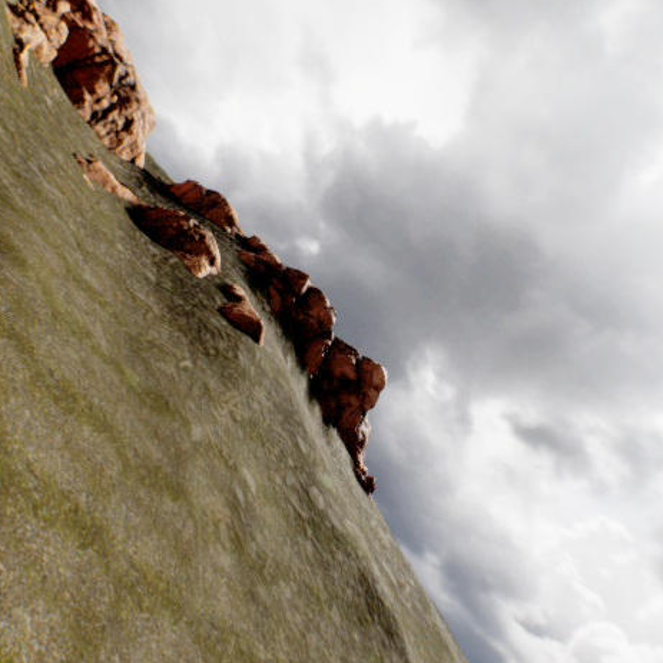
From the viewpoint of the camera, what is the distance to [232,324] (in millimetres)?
25536

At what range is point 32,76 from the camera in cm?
2571

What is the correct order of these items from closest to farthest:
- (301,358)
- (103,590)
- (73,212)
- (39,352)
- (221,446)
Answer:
(103,590) < (39,352) < (221,446) < (73,212) < (301,358)

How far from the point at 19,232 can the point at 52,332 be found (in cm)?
354

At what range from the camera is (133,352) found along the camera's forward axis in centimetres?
1588

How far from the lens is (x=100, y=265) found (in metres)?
18.2

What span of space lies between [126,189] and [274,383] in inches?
661

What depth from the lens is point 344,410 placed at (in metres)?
44.2

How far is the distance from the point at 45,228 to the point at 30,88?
50.9 ft

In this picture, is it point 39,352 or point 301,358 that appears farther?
point 301,358

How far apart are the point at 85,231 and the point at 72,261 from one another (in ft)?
13.2

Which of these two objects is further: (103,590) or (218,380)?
(218,380)

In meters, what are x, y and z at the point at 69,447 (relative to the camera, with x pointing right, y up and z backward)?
(-5.26, -2.30, -9.47)

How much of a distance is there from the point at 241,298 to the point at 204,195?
1787 cm

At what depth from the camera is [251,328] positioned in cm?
2640

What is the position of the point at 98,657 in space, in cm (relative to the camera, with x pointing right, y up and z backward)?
(-356, -495, -733)

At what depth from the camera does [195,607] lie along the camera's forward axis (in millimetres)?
10827

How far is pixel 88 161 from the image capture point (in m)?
26.2

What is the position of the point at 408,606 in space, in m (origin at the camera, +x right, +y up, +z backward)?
(5.08, -18.00, -30.92)

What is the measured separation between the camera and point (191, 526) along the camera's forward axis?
1260 centimetres

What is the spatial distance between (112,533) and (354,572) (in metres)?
14.6

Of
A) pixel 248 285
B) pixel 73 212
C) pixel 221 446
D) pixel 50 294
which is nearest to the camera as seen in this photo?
pixel 50 294

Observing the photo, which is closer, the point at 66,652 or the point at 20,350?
the point at 66,652
